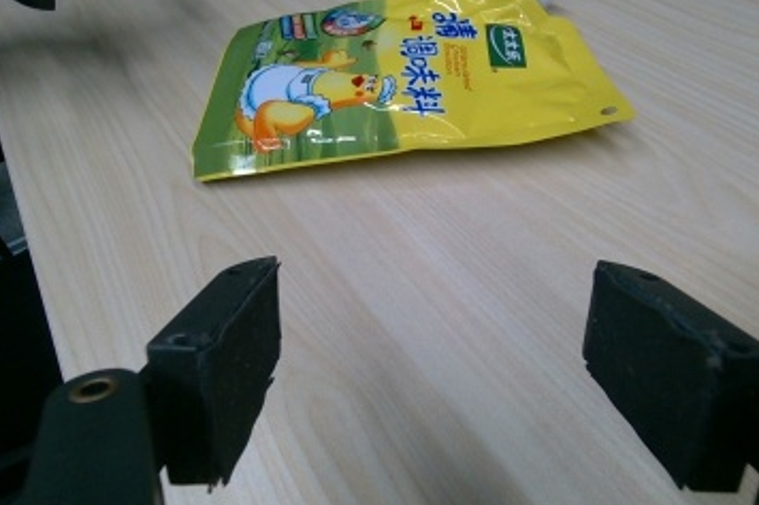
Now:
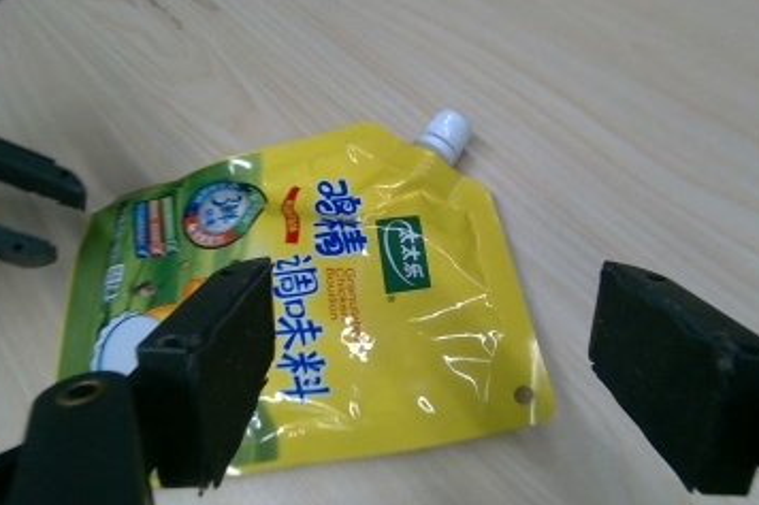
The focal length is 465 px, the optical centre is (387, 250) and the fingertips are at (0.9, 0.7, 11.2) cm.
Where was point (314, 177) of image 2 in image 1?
[430, 9]
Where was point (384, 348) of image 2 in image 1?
[488, 95]
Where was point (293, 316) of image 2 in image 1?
[417, 66]
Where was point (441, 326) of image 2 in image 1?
[534, 89]
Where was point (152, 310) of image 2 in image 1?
[296, 62]
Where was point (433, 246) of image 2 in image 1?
[529, 43]
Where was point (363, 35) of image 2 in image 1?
out of view
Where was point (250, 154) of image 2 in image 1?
out of view
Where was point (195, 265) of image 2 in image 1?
[332, 45]
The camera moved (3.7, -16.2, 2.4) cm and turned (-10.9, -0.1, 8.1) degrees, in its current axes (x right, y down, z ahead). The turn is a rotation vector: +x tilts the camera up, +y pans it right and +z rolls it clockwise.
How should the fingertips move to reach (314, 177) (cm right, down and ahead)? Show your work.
Same point in image 1: (430, 9)
Lens distortion: small
Corrected for the turn = (430, 9) rotated by (10.9, 0.1, -8.1) degrees = (391, -121)
Shift in y = -121 - 177 = -298 px
Pixels from centre = -121 - 250 = -371 px
Depth = (focal length · move down - pixels from centre · move ahead) / shift = (465 · (-16.2) - (-371) · 2.4) / (-298) = (-7533 - (-890.4)) / (-298) = -6642.6 / (-298) = 22.3 cm
Right of the camera = (x - centre x) · depth / focal length = (314 - 387) · 22.3 / 465 = -3.5 cm
Down from the camera = (y - centre y) · depth / focal length = (177 - 250) · 22.3 / 465 = -3.5 cm
From the fingertips = (right, down, depth) - fingertips = (-3.5, -3.5, 22.3) - (0.9, 0.7, 11.2) = (-4.4, -4.2, 11.1) cm
Between the fingers? no
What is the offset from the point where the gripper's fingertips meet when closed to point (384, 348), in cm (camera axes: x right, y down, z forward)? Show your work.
Same point in image 1: (488, 95)
Lens distortion: small
Corrected for the turn = (488, 95) rotated by (10.9, 0.1, -8.1) degrees = (467, -26)
Shift in y = -26 - 348 = -374 px
Pixels from centre = -26 - 250 = -276 px
Depth = (focal length · move down - pixels from centre · move ahead) / shift = (465 · (-16.2) - (-276) · 2.4) / (-374) = (-7533 - (-662.4)) / (-374) = -6870.6 / (-374) = 18.4 cm
Right of the camera = (x - centre x) · depth / focal length = (384 - 387) · 18.4 / 465 = -0.1 cm
Down from the camera = (y - centre y) · depth / focal length = (348 - 250) · 18.4 / 465 = 3.9 cm
From the fingertips = (right, down, depth) - fingertips = (-0.1, 3.9, 18.4) - (0.9, 0.7, 11.2) = (-1.0, 3.2, 7.2) cm
Between the fingers? no
